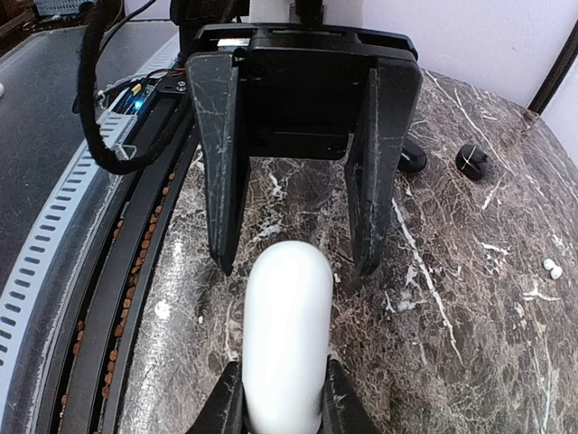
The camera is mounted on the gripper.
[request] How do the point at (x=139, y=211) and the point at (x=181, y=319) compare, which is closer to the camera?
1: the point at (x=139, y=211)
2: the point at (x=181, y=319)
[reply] 2
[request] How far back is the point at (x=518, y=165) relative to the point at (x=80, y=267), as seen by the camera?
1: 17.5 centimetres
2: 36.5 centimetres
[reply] 1
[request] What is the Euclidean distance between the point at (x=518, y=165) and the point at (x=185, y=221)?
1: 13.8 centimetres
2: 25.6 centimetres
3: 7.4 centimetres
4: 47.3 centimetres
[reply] 4
